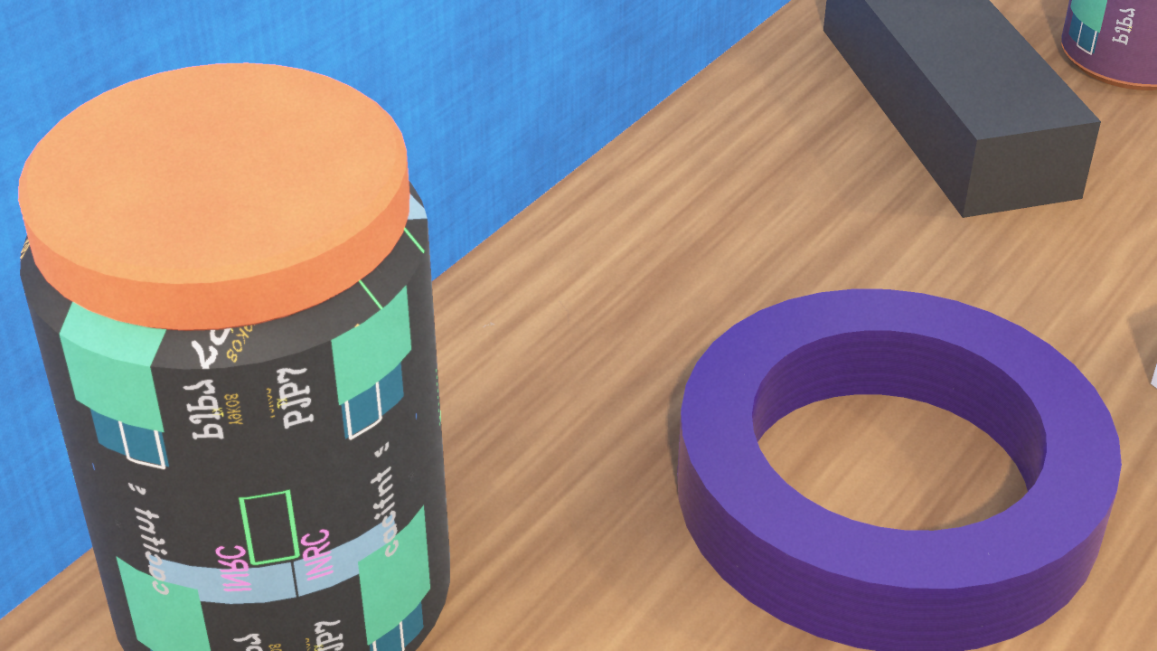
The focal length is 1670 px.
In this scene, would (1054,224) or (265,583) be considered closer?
(265,583)

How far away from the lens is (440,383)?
0.481m

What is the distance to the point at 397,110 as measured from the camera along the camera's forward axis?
776mm

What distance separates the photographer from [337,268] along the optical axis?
1.048ft

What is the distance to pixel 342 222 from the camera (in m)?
0.319

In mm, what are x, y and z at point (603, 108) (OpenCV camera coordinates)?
(14, -122, 936)

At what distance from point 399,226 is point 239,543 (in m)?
0.075

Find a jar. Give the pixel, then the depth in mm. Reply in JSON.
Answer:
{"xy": [243, 360], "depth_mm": 317}

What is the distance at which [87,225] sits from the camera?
0.318 metres

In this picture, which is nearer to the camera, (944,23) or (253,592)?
(253,592)

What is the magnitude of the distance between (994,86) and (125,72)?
12.48 inches

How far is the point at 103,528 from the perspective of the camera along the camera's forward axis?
1.188 ft

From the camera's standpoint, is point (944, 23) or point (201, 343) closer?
point (201, 343)

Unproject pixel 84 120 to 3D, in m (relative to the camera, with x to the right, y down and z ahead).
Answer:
(-0.103, -0.043, 0.346)

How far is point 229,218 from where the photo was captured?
1.049ft

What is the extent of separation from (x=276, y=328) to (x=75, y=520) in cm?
41.7

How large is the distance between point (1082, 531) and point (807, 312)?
0.334ft

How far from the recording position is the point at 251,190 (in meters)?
0.327
